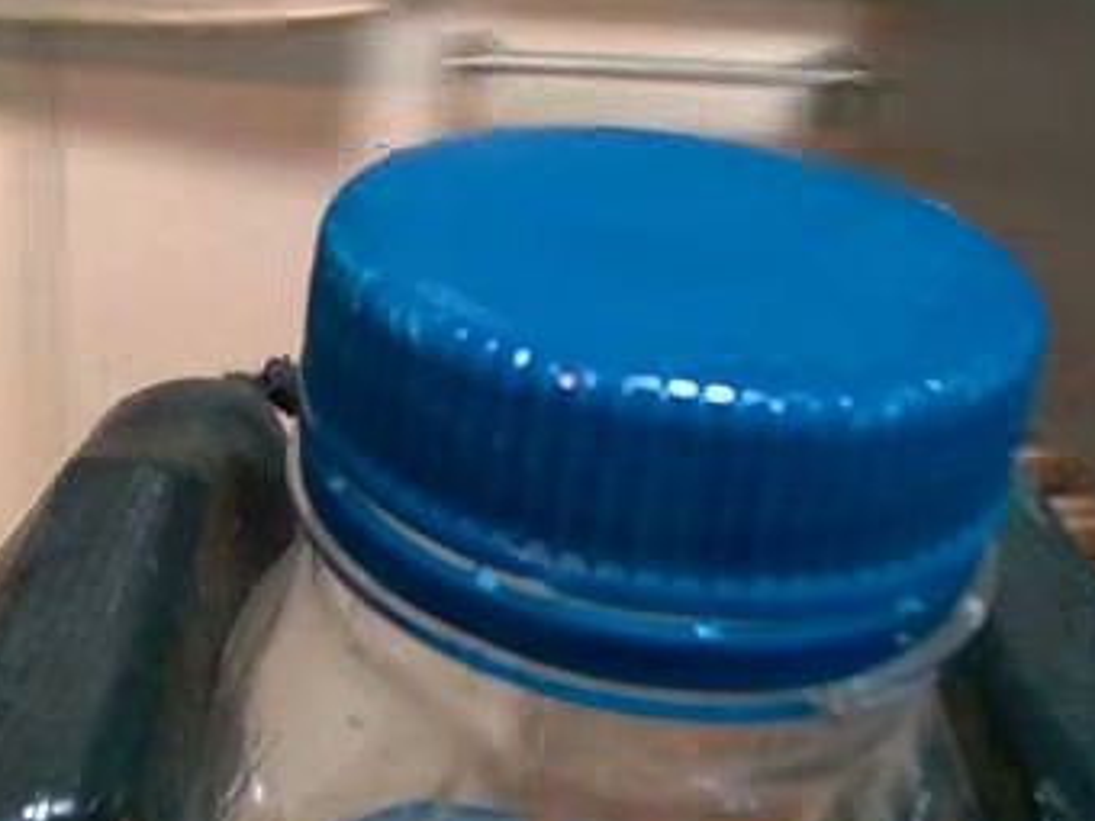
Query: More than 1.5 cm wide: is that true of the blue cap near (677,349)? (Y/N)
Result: Y
